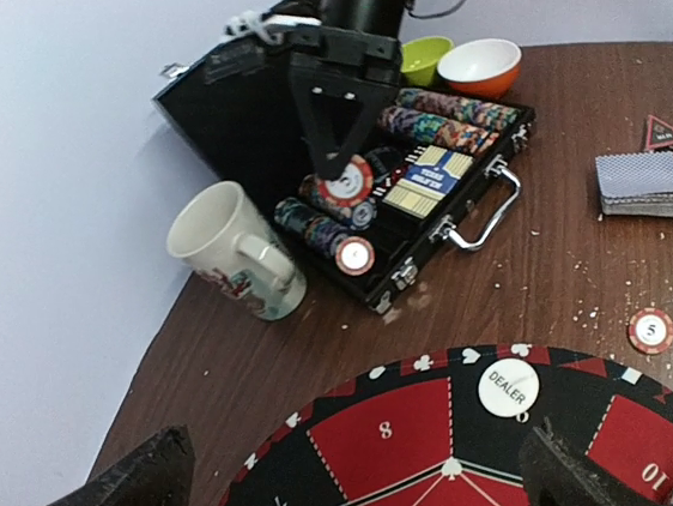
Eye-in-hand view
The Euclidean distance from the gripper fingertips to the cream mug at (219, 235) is 27.1 cm.
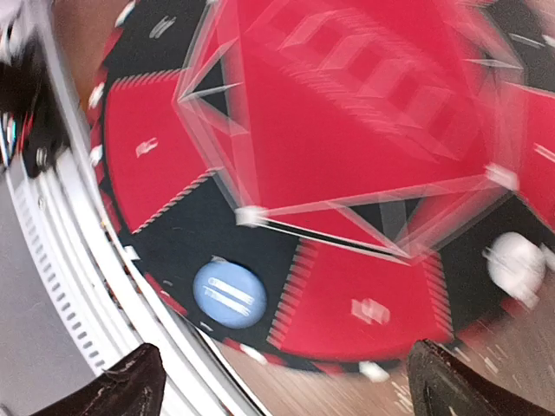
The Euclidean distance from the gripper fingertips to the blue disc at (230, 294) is 12.9 cm.
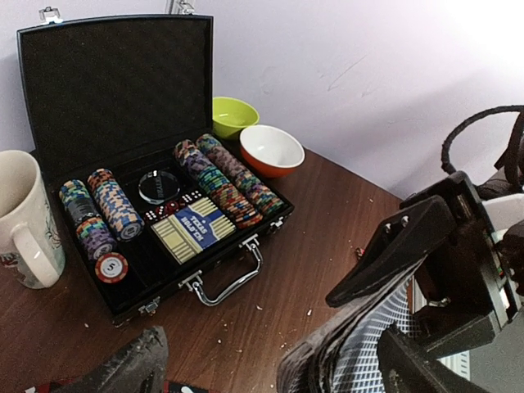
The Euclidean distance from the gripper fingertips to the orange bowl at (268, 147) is 44.1 cm.
